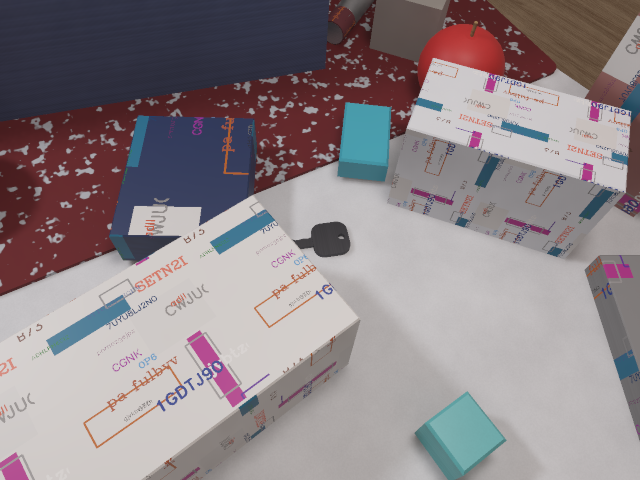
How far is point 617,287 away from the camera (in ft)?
0.96

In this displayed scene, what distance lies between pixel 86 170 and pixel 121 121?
4.7cm

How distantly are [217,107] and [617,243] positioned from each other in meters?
0.29

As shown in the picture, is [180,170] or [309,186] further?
[309,186]

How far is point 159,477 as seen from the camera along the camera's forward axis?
0.20 meters

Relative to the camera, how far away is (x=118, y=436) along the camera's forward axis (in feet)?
0.65

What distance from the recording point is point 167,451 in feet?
0.64

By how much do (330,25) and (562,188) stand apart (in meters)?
0.22

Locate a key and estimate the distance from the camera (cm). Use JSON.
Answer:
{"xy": [327, 240], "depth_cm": 32.1}

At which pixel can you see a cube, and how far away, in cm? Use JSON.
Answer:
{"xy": [459, 437], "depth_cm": 24.1}

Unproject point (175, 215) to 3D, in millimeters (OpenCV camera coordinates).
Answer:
(-82, -14, 292)

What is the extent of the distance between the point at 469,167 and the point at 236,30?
0.18 metres

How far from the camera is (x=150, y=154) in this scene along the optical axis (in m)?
0.31

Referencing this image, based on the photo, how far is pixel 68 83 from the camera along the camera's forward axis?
0.35 m

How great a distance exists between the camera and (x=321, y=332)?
0.731 ft

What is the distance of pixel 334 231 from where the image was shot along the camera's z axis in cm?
32.4

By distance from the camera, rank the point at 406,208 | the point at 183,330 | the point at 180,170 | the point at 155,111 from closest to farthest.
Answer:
the point at 183,330
the point at 180,170
the point at 406,208
the point at 155,111

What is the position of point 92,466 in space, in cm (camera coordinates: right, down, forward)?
(-8.5, 8.4, 19.2)

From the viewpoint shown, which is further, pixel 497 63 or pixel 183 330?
pixel 497 63
